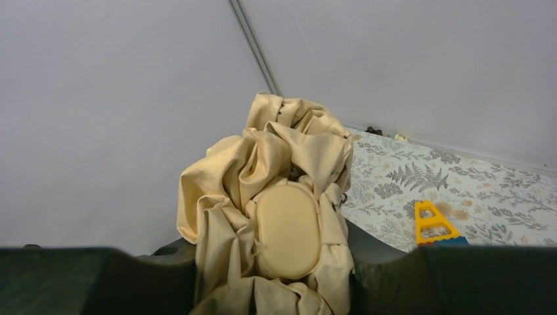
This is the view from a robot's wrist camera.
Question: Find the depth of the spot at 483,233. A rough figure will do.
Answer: approximately 63 centimetres

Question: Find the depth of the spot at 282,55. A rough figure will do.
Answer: approximately 95 centimetres

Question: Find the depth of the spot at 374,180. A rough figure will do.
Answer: approximately 82 centimetres

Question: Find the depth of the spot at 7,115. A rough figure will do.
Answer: approximately 59 centimetres

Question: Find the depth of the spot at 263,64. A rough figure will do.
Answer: approximately 102 centimetres

